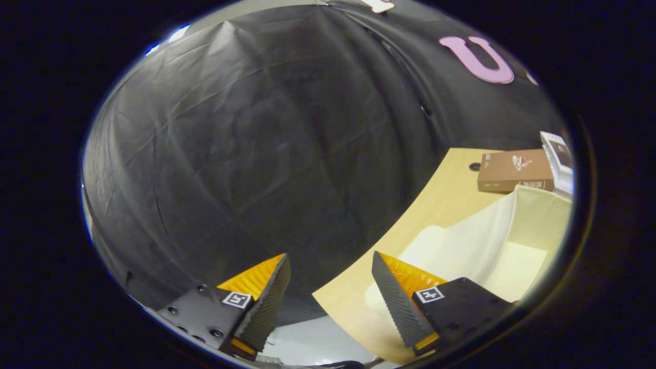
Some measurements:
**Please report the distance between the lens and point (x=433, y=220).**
36.3 centimeters

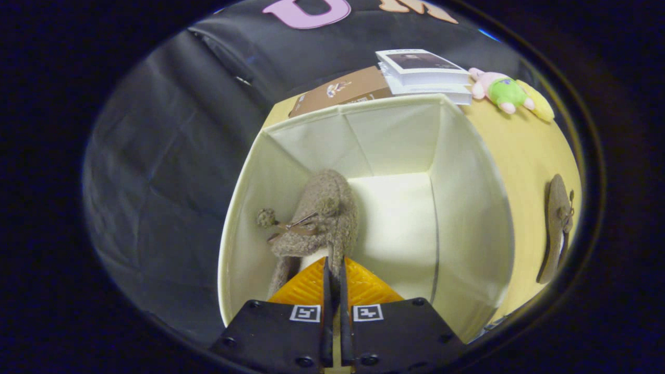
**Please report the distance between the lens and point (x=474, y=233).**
8.8 centimeters

